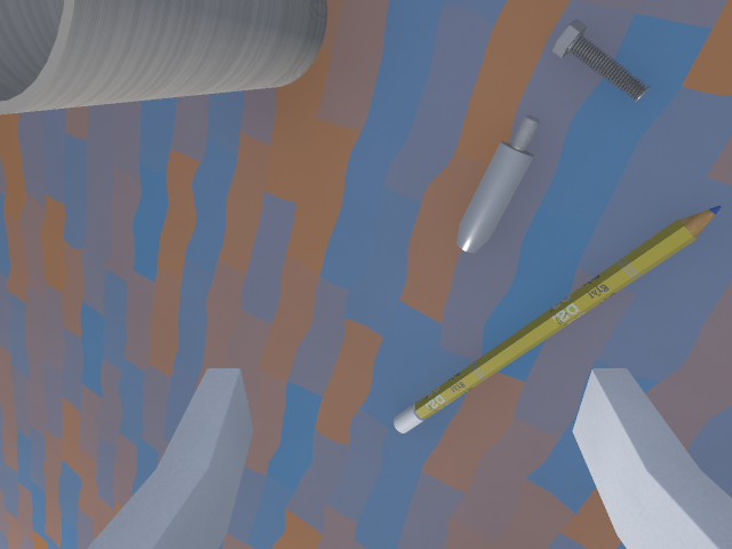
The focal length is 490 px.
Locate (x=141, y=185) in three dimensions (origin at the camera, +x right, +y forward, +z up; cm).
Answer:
(-12.1, 26.4, 4.8)

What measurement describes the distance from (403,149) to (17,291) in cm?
31.5

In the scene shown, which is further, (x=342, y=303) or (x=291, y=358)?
(x=291, y=358)

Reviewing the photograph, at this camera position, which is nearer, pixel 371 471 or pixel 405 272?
pixel 405 272

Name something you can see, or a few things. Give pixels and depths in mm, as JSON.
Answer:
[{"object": "pencil", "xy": [561, 315], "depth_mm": 174}, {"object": "bolt", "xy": [596, 58], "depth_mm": 149}, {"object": "plug", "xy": [496, 188], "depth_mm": 167}]

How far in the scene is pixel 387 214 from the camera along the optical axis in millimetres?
202

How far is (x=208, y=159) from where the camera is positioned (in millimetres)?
238

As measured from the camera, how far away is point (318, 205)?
21.6 cm

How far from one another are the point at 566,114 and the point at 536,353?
3.47 inches

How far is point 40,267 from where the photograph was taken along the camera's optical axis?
0.329 metres

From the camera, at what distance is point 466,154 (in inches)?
7.14

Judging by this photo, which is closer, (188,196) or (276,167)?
(276,167)

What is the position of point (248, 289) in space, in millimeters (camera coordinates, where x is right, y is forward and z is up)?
(-60, 249, -8)

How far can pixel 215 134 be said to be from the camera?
0.760 feet

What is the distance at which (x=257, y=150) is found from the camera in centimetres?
22.3

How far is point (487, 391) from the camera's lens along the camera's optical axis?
8.02 inches

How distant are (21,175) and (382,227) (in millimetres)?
254

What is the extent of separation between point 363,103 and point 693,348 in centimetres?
14.8
